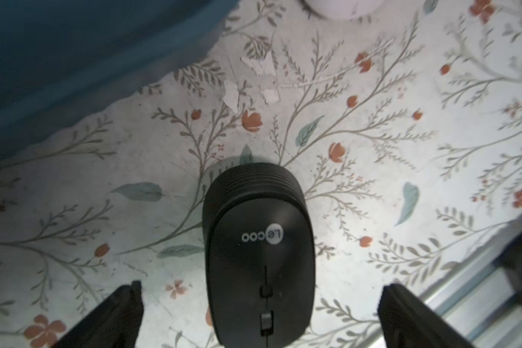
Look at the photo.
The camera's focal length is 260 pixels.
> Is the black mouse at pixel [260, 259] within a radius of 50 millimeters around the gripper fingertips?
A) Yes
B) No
A)
